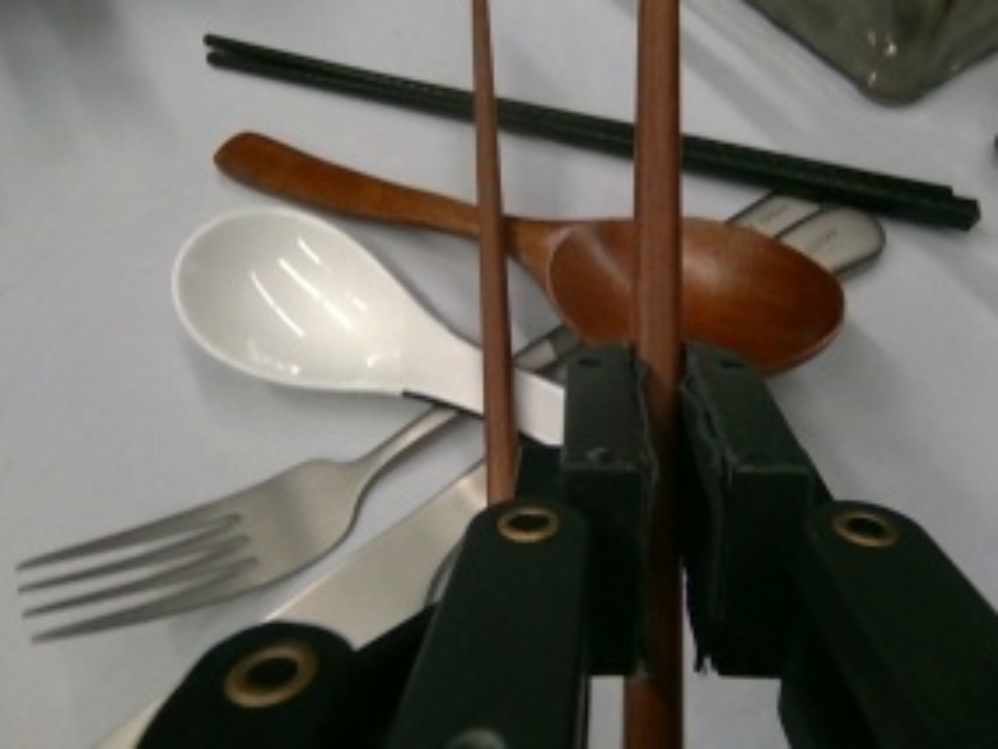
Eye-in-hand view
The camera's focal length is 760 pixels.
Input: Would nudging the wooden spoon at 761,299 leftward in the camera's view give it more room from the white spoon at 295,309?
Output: no
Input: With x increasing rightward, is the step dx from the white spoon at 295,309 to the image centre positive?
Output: yes
